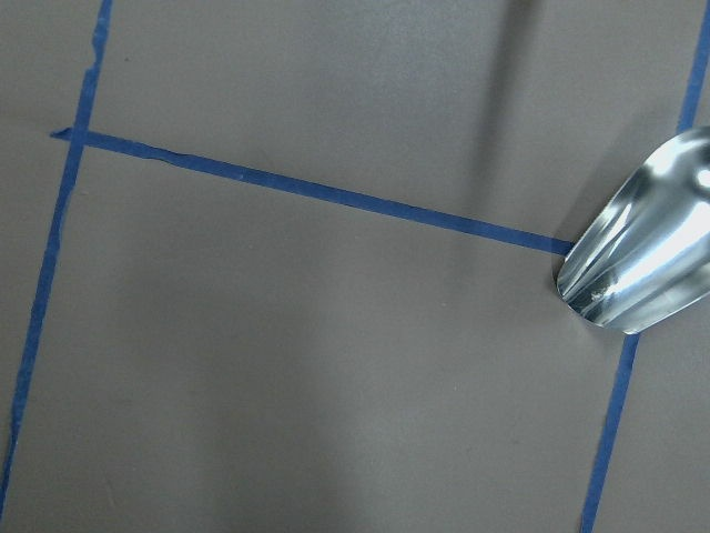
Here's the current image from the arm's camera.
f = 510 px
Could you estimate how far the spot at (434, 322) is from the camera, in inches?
roughly 14.0 in
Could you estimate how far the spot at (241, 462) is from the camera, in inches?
roughly 14.1 in
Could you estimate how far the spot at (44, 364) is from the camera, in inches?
roughly 13.9 in
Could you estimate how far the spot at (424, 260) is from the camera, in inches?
roughly 14.0 in
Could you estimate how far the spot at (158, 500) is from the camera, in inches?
roughly 14.1 in
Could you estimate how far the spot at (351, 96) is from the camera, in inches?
roughly 13.8 in
